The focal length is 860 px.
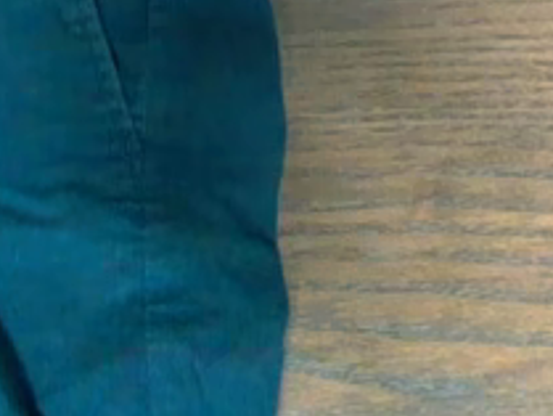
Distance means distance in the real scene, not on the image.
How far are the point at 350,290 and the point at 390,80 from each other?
0.267 ft

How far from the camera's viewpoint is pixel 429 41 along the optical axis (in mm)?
331

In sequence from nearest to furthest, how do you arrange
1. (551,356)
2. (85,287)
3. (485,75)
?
(85,287) < (551,356) < (485,75)

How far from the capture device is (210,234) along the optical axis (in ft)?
0.920

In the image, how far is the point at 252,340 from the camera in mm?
275

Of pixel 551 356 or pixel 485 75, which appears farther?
pixel 485 75

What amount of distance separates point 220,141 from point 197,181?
0.016 meters

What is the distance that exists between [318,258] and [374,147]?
47 millimetres

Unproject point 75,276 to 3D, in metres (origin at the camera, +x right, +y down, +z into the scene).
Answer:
(-0.063, 0.021, 0.272)

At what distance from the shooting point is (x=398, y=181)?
32.0cm

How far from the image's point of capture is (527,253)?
12.27 inches

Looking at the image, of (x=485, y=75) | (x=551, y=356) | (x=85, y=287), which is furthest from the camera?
(x=485, y=75)

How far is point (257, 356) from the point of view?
0.276 m

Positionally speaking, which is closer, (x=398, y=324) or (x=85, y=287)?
(x=85, y=287)

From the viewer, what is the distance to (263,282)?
0.280 metres

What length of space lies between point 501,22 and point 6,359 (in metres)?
0.217

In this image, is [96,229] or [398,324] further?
[398,324]

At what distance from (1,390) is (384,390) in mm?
128

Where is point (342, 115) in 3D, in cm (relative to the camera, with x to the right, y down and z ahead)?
(2.5, -3.5, 32.6)

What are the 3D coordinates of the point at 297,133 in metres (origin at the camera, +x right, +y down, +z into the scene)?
(0.008, -0.028, 0.326)

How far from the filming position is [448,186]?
318mm

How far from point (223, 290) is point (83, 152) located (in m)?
0.063

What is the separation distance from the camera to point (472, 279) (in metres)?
0.311
